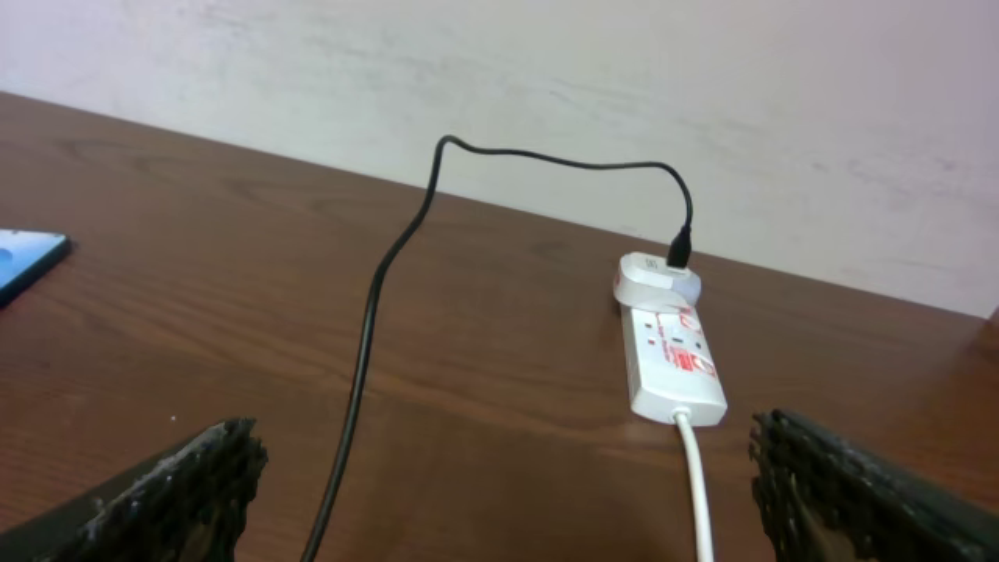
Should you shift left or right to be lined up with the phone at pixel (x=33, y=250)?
Confirmed: left.
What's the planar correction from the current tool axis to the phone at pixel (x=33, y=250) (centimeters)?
It's 34.0 centimetres to the left and 6.3 centimetres down.
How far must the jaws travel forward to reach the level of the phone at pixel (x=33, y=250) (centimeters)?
About 26.9 centimetres.
